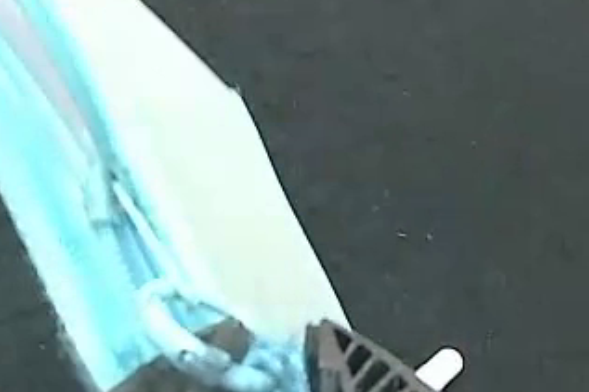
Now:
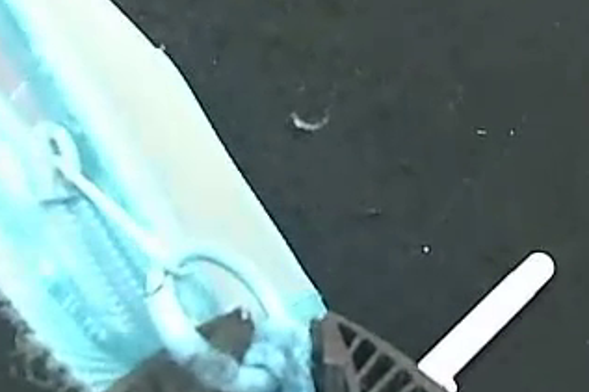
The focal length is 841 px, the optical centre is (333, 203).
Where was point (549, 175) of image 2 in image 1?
[461, 277]
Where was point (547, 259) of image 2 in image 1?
[456, 354]
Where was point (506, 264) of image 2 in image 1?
[419, 357]
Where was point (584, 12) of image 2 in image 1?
[498, 133]
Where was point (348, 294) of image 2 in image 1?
hidden
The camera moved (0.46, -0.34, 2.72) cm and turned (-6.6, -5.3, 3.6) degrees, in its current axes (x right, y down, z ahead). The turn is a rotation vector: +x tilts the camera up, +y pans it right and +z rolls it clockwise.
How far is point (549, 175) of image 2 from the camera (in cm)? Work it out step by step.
Match in image 1: (461, 277)
Lens distortion: small
With the camera's turn undone = (461, 277) rotated by (6.6, 5.3, -3.6) degrees = (543, 170)
Disparity in x = 543 - 549 = -6 px, too small to triangulate
Estimated depth: about 35.0 cm
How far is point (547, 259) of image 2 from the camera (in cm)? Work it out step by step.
Match in image 1: (456, 354)
Lens distortion: small
With the camera's turn undone = (456, 354) rotated by (6.6, 5.3, -3.6) degrees = (541, 247)
Disparity in y = 247 - 259 = -12 px
Pixels from centre = 247 - 203 = 44 px
Depth = (focal length * move down - pixels from centre * move ahead) / disparity = (841 * (-0.34) - 44 * 2.72) / (-12) = (-285.94 - 119.68) / (-12) = -405.62 / (-12) = 33.8 cm
